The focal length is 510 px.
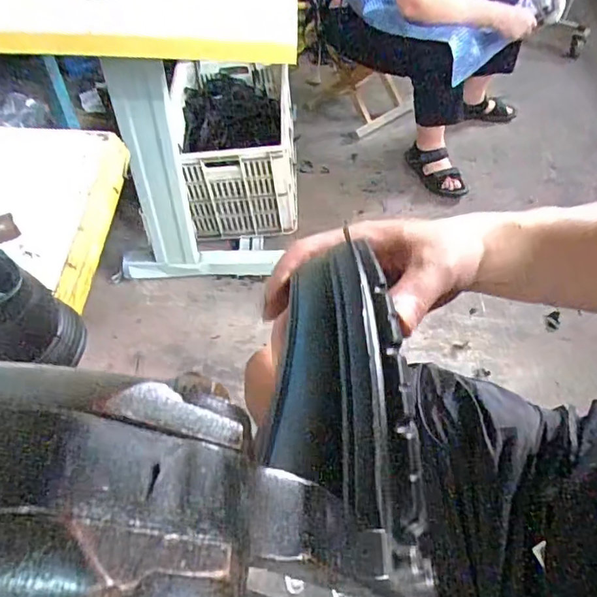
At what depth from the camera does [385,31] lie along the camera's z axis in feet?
4.54

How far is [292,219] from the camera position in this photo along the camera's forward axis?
4.917 feet

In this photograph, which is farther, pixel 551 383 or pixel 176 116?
pixel 176 116

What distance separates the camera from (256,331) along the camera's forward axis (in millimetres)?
1336

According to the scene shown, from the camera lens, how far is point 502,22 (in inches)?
57.20

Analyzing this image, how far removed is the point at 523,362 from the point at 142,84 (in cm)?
106.8

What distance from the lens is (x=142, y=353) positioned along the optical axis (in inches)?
48.25

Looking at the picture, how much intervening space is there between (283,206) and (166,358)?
53.6cm

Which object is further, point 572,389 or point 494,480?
point 572,389

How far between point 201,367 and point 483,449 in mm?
878

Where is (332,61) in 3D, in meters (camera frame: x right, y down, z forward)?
(0.130, -0.915, 1.962)

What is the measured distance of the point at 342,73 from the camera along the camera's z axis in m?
2.05

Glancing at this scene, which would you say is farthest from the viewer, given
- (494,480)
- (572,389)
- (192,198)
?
(192,198)

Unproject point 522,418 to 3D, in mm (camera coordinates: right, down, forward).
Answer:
(219, 117, 499)

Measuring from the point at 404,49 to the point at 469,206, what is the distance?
60.5cm

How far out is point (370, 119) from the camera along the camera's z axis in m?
1.98

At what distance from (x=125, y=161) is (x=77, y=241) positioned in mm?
159

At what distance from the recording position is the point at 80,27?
118.7cm

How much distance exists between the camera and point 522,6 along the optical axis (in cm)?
149.2

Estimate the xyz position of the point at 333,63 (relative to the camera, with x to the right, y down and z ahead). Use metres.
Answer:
(0.135, -0.912, 1.972)

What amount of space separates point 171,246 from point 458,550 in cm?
111.0

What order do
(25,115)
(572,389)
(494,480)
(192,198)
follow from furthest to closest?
(25,115) > (192,198) > (572,389) > (494,480)
